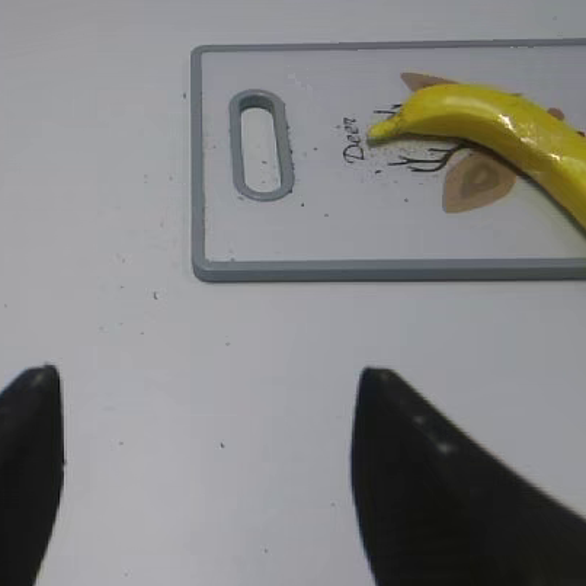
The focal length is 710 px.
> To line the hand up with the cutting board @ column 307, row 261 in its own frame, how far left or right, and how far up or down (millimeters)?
Move 64 mm to the right and 93 mm down.
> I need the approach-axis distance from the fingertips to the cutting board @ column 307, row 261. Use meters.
0.291 m from the fingertips.
